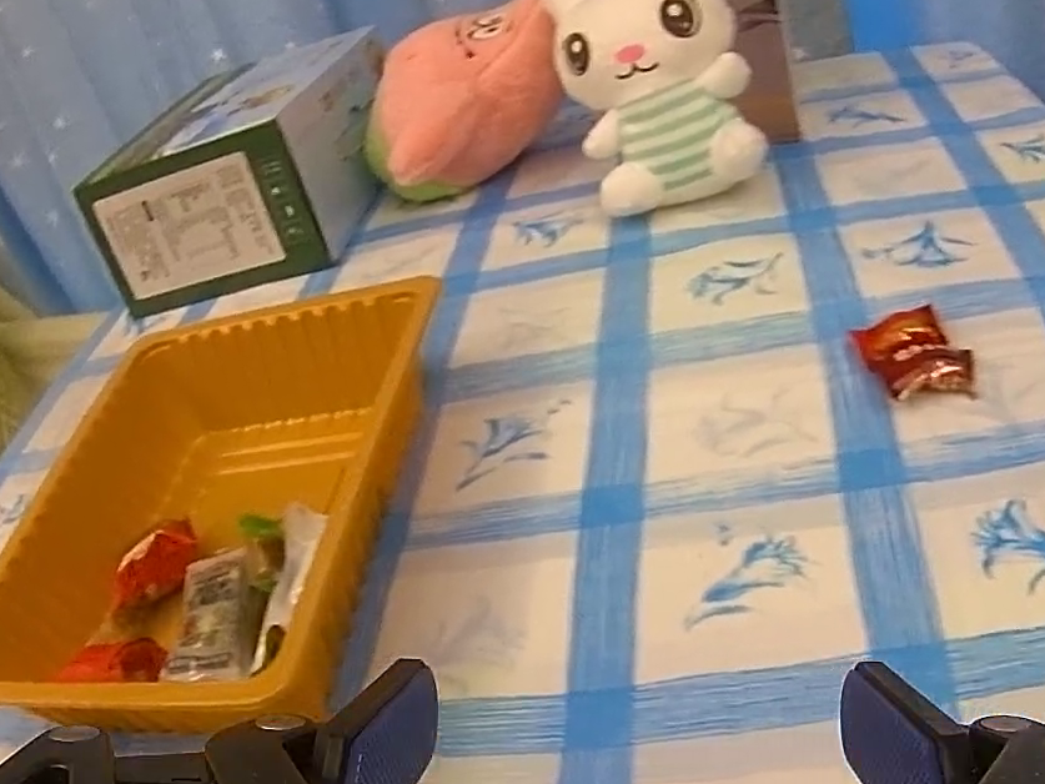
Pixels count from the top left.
Query: For a robot that picked up the silver packet seen at 212,611, which way would it carry it to reach the pink plush seen at 468,105, left or right in the frame?
Result: right
Query: With respect to the picture, does the white bunny plush seen at 656,93 head down or up to reach the orange tray seen at 343,342?
Result: down
Query: Is the silver packet seen at 212,611 closer to the camera than the white bunny plush seen at 656,93? Answer closer if so, farther if not.
Result: closer
Query: In the camera view, which way is the white bunny plush seen at 656,93 from the orange tray seen at 343,342: left or right?
Result: right
Query: The gripper's maximum opening is 0.1 m. Is the red candy packet seen at 914,355 narrow enough to go between the fingers?
Result: yes
Query: If a person carried the silver packet seen at 212,611 to the green box seen at 231,180, would they be moving it farther from the camera or closer to the camera?
Result: farther
Query: From the camera's viewpoint, does the silver packet seen at 212,611 sit closer or farther than the pink plush seen at 468,105?
Result: closer
Query: Move the red candy packet seen at 914,355, not the camera: which way, horizontally, gets it centred in the image?
Result: left
